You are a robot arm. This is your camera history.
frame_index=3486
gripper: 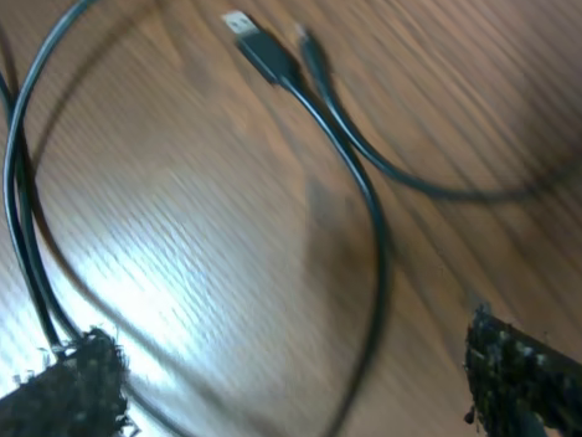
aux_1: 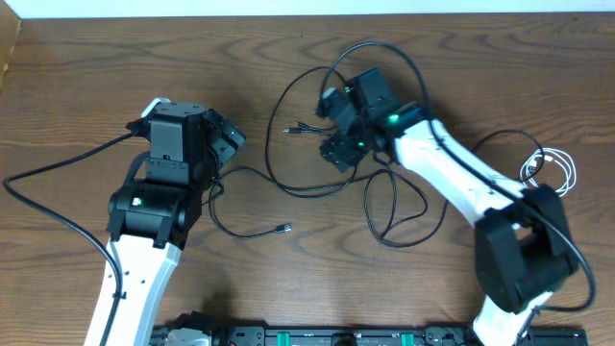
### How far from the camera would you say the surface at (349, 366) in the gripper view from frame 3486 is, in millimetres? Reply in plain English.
Roughly 180 mm.

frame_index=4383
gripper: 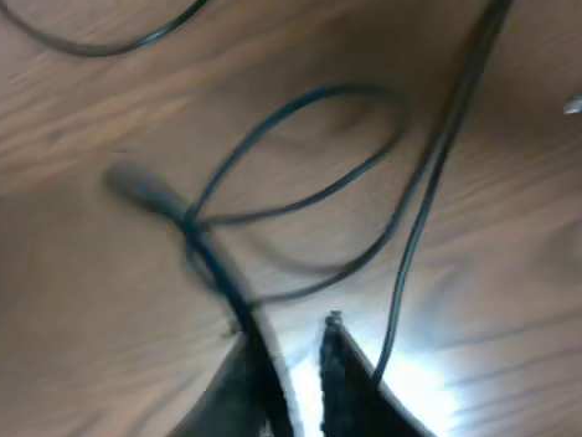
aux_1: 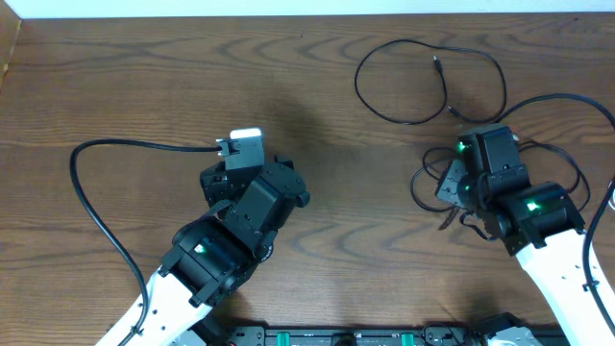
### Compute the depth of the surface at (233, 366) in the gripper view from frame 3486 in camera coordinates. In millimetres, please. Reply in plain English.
Maybe 182 mm.

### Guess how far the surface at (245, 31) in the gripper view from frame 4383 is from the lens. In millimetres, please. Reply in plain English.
Roughly 280 mm.

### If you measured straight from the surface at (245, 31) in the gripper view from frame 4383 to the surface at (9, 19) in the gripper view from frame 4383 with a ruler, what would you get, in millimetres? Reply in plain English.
About 195 mm.

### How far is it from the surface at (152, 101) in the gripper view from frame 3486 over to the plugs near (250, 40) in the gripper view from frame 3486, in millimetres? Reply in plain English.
The distance is about 54 mm.

